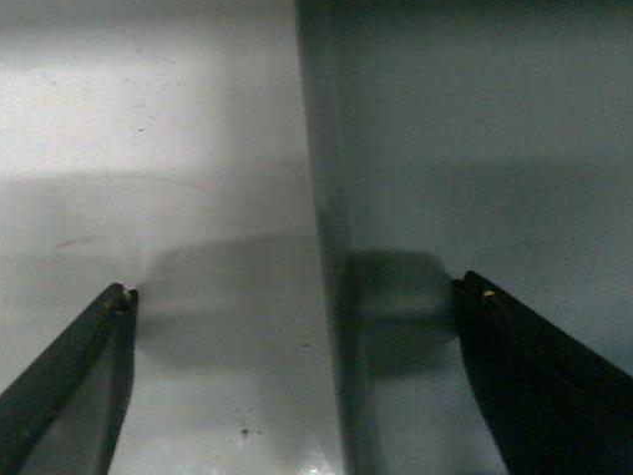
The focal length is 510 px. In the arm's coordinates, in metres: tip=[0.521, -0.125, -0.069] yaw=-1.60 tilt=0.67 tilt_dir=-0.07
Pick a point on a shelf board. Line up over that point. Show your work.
Shelf board: at (61, 126)
Where the gripper would land: (288, 298)
Offset right in the picture ≈ -0.047 m
Offset up in the picture ≈ 0.039 m
Picture right, in the arm's axes = (cos(yaw), sin(yaw)) = (cos(-1.60), sin(-1.60)) = (-0.029, -1.000)
Picture up, in the arm's axes = (-sin(yaw), cos(yaw)) = (1.000, -0.029)
Move = offset right × picture right + offset up × picture up = -0.047 × (-0.029, -1.000) + 0.039 × (1.000, -0.029) = (0.040, 0.046) m
Goal = tip + move = (0.521, -0.125) + (0.040, 0.046) = (0.561, -0.079) m
Length of the move = √(0.040² + 0.046²) = 0.061 m
Already lined up (within 0.02 m)? 0.061 ≥ 0.02, so no
